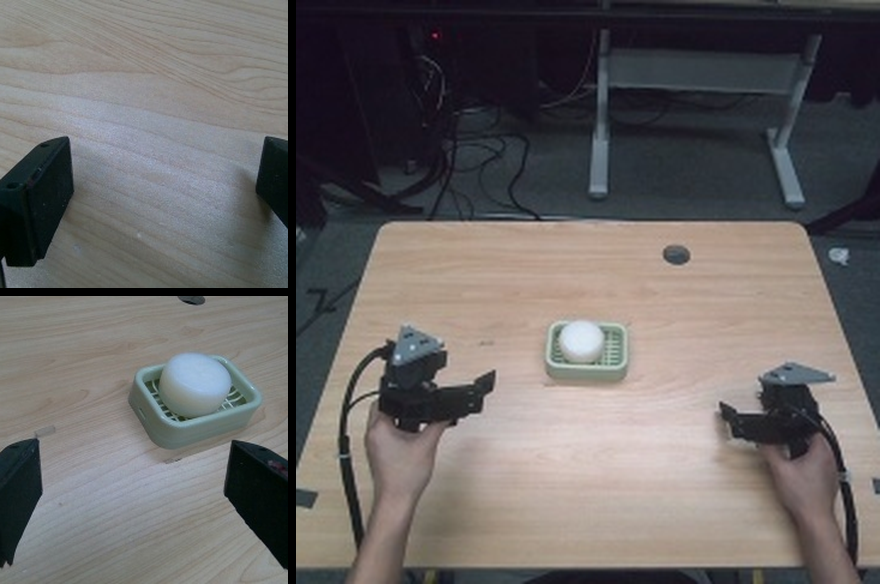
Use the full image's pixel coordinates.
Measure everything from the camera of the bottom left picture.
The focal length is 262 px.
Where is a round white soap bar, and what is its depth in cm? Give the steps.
Location: (196, 384)
Edges: (160, 374), (227, 396)
Size in the image = √((227 - 160)² + (396 - 374)²) = 71 px
Physical size ≈ 6.4 cm
Distance from the camera = focal length × physical size / size in the image = 262 × 6.4 / 71 = 23.6 cm
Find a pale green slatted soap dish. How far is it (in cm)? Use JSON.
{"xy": [166, 432], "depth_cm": 24.1}
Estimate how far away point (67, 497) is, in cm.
21.7
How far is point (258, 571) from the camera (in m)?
0.199
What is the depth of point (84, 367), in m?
0.312
